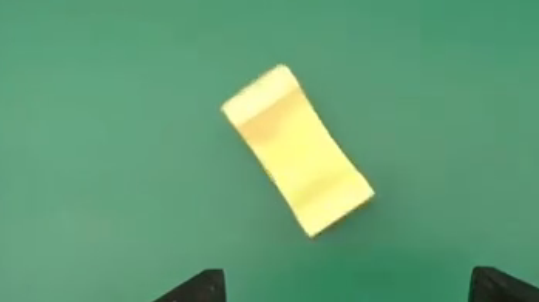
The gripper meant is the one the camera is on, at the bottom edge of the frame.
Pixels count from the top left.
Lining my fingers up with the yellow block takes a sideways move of 12 mm left.
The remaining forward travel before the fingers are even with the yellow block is 95 mm.
